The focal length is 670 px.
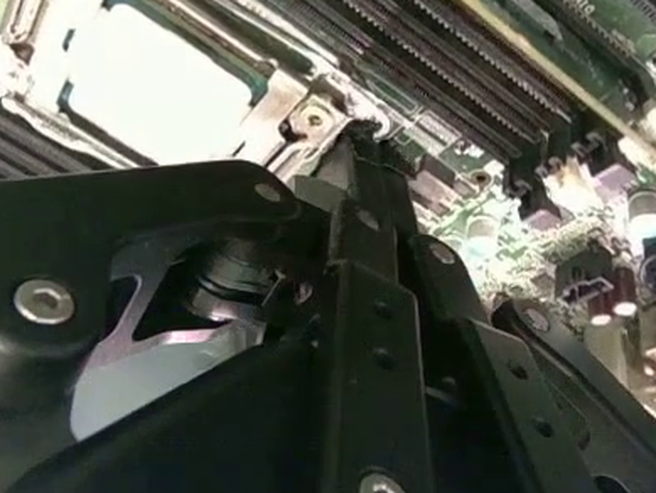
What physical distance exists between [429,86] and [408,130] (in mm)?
18

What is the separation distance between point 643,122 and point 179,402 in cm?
10.3

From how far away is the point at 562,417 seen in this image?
0.287 ft

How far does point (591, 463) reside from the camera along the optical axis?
0.098 m

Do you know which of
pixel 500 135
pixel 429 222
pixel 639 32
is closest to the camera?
pixel 639 32

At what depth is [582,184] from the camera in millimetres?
145

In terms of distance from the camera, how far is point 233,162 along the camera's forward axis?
0.118 m

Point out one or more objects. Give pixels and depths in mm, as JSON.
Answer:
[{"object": "cpu", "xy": [144, 81], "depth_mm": 163}]

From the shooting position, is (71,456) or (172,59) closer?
(71,456)

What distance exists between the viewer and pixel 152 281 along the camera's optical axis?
0.101m

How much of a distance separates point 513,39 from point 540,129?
0.095 feet

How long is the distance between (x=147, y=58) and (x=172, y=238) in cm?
7.9

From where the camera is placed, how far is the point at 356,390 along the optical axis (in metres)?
0.075

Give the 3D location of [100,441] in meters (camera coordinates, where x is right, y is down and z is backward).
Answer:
(-0.022, 0.018, -0.064)

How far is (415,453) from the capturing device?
7.1cm

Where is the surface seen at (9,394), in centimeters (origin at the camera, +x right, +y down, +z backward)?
(-3.3, 1.5, -6.9)

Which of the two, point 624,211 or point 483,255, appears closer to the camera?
point 624,211

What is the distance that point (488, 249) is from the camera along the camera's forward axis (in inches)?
7.49
